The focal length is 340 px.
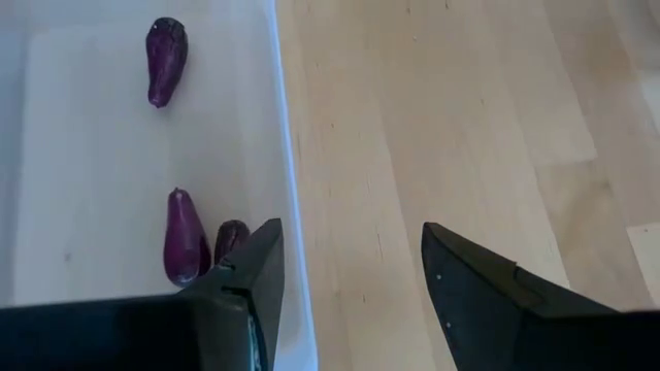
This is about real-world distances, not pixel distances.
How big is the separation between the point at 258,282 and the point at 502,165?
0.667 feet

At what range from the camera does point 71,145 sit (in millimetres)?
217

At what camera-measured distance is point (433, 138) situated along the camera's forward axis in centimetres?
22.6

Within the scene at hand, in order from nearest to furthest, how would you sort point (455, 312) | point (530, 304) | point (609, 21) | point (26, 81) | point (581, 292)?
point (530, 304) < point (455, 312) < point (581, 292) < point (26, 81) < point (609, 21)

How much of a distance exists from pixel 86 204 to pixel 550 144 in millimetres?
305

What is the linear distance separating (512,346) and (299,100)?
0.20m

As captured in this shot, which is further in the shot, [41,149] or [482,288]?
[41,149]

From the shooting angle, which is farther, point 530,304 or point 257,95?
point 257,95

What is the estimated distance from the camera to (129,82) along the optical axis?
228 millimetres

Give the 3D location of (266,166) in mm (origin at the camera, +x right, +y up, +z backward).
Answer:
(-41, 13, -217)

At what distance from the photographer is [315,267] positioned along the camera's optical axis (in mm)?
204

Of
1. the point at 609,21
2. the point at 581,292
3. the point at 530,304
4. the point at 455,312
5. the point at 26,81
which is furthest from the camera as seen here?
the point at 609,21

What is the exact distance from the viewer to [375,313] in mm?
198

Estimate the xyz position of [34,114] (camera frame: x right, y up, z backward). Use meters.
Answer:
(-0.195, 0.047, -0.221)

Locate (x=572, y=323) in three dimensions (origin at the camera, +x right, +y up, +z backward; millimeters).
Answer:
(35, -19, -47)

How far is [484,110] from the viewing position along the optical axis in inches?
9.13

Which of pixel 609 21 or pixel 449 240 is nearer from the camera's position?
pixel 449 240

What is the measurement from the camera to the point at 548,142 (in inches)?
8.95

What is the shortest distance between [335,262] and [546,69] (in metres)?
0.20

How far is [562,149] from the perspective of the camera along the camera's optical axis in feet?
0.74

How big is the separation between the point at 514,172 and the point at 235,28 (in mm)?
218

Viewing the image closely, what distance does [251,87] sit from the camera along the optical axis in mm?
231
